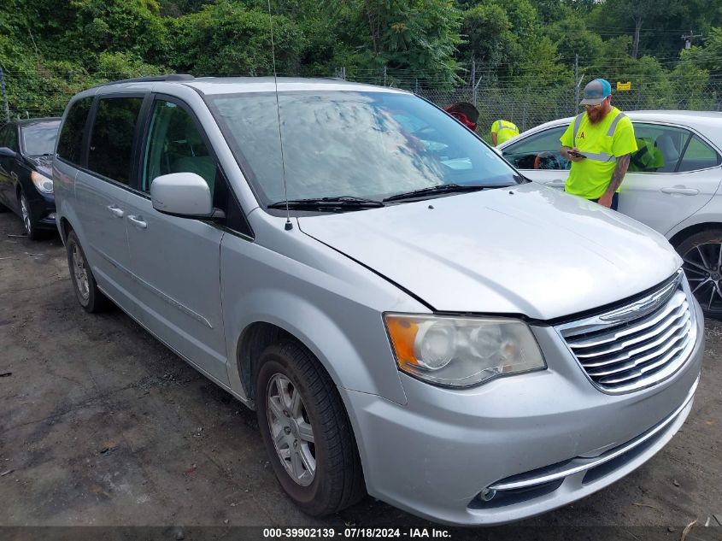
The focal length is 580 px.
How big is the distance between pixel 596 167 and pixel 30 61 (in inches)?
789

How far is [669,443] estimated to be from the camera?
9.83 ft

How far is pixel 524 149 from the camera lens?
5.61 meters

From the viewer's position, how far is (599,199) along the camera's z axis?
4.62 meters

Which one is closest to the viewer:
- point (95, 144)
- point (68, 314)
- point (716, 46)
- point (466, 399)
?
point (466, 399)

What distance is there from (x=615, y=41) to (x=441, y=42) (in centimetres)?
3831

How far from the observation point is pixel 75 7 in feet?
70.1

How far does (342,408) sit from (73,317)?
368cm

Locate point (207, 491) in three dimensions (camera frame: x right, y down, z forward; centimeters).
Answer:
(-72, 103, 272)

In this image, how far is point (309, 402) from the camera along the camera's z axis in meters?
2.21

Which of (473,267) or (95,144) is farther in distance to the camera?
(95,144)

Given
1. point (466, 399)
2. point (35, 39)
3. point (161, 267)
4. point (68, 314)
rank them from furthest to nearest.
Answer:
1. point (35, 39)
2. point (68, 314)
3. point (161, 267)
4. point (466, 399)

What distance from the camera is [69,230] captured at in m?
4.86

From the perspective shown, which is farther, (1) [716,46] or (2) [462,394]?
(1) [716,46]

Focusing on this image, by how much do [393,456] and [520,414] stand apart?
1.48 feet

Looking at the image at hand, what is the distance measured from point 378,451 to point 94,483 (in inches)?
63.5

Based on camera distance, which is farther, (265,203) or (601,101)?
(601,101)

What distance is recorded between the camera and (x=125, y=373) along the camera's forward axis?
393 cm

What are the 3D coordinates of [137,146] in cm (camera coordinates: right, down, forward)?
(-133, -74, 347)

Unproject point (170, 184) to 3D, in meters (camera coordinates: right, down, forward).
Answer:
(-0.84, -0.38, 2.56)

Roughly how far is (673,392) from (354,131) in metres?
1.90

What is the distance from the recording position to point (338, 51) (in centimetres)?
2219

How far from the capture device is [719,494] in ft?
8.55
